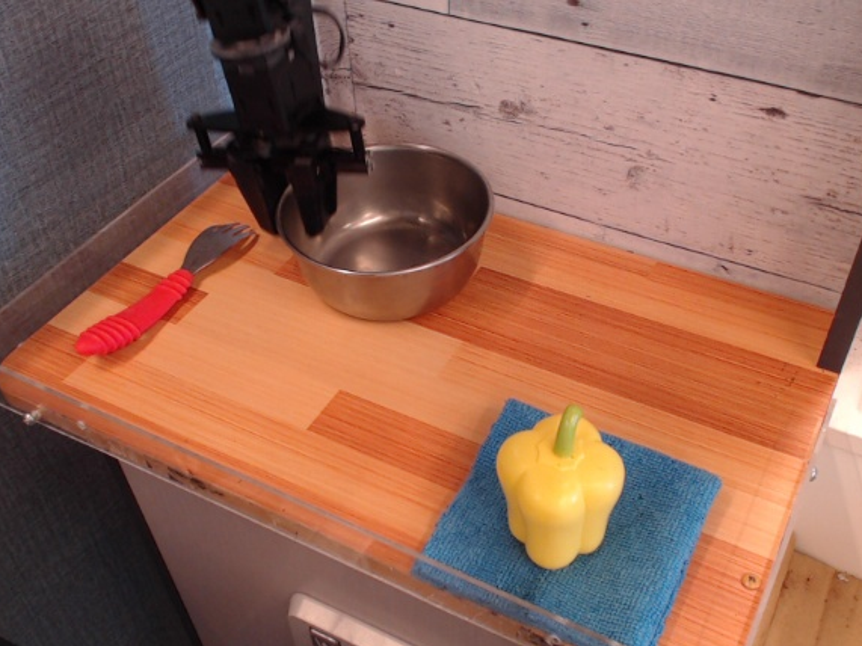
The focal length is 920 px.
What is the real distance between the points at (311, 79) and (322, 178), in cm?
5.4
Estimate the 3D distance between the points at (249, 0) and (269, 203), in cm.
11.5
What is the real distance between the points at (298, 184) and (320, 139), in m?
0.027
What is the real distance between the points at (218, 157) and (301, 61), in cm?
7.2
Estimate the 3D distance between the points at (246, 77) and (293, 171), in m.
0.052
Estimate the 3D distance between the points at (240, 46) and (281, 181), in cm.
9.4
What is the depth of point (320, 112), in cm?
48.3
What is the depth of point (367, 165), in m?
0.484
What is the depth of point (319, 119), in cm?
47.7
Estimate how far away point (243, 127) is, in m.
0.477
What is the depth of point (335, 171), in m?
0.487
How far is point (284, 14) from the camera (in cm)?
47.7
